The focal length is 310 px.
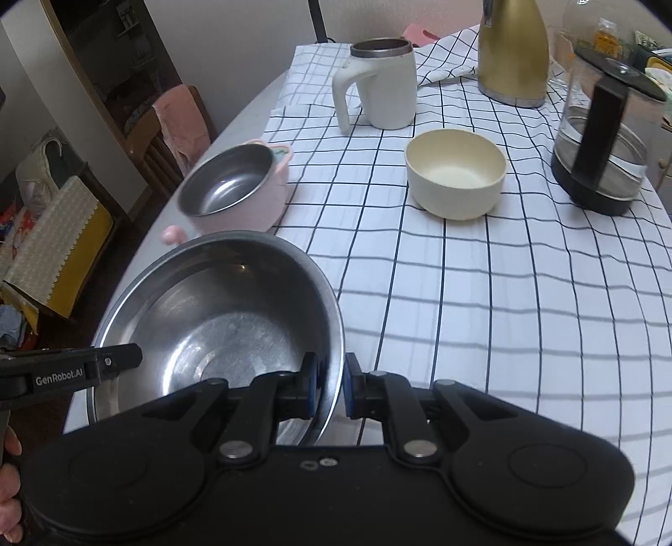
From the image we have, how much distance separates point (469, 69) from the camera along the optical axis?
46.1 cm

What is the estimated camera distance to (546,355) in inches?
8.28

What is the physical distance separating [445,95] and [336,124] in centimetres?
20.7

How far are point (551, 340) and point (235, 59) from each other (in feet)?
3.64

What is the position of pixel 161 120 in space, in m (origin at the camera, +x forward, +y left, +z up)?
(0.802, 0.545, 0.533)

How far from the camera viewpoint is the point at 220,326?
204mm

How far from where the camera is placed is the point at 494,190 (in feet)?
0.85

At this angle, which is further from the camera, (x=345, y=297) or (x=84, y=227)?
(x=84, y=227)

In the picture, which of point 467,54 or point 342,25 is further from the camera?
point 342,25

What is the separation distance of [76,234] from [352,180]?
5.511ft

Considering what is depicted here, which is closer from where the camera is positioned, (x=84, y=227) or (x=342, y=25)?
(x=342, y=25)

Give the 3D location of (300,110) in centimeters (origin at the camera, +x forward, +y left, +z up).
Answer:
(49.4, 5.1, 31.2)

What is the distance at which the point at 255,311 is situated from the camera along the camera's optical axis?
200mm

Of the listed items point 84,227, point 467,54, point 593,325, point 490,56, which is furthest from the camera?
point 84,227

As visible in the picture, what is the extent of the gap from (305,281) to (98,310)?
1717mm

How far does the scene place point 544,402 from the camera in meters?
0.19

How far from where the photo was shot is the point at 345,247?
315 mm

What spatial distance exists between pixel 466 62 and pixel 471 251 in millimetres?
526

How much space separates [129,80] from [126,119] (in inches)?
18.42

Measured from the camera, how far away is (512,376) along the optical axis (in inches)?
8.31

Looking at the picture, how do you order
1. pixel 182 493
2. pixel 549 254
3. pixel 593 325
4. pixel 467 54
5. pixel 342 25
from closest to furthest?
pixel 182 493 < pixel 593 325 < pixel 549 254 < pixel 467 54 < pixel 342 25

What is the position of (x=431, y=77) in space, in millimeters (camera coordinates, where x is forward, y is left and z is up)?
(465, -188, 385)

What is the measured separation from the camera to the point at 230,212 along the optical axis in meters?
0.29
